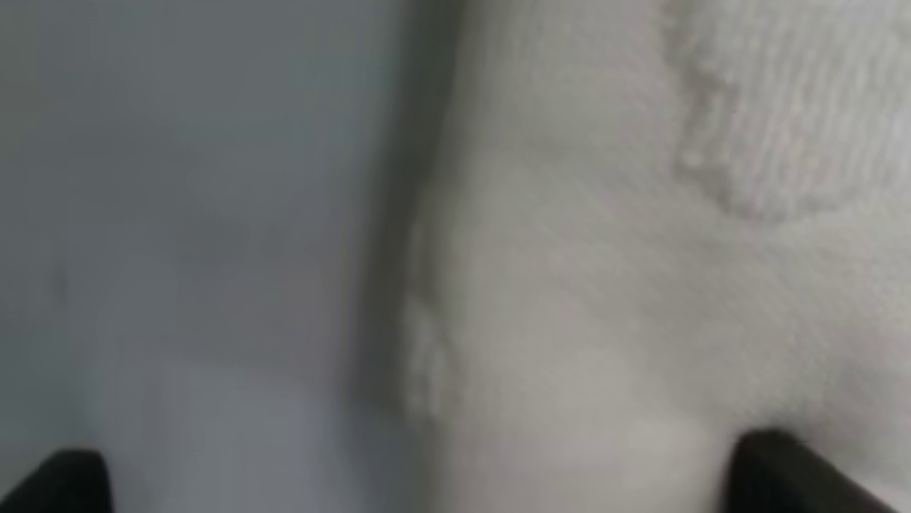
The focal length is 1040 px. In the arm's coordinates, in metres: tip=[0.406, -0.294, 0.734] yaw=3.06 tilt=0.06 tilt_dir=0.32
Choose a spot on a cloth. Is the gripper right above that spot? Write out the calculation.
Cloth: pixel (680, 246)
Spot straight below the gripper: (421, 459)
Gap right in the picture ≈ 0.021 m
Gap up in the picture ≈ 0.035 m
Picture right, in the arm's axes = (cos(yaw), sin(yaw)) = (cos(3.06), sin(3.06)) = (-0.997, 0.082)
Picture up, in the arm's axes = (-sin(yaw), cos(yaw)) = (-0.082, -0.997)
Move = gap right × picture right + gap up × picture up = 0.021 × (-0.997, 0.082) + 0.035 × (-0.082, -0.997) = (-0.024, -0.033) m
Goal = tip + move = (0.406, -0.294) + (-0.024, -0.033) = (0.382, -0.327) m
Distance to move = √((-0.024)² + (-0.033)²) = 0.041 m
Lined up (within 0.02 m)? 0.041 ≥ 0.02, so no
